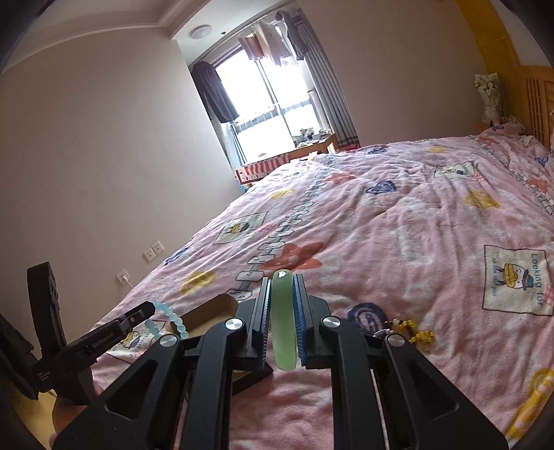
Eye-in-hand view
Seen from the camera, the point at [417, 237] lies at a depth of 41.8 cm.
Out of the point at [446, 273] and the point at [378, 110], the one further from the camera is the point at [378, 110].
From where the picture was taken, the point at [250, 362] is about 6.3 cm away.
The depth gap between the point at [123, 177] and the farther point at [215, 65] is 101.6 cm.
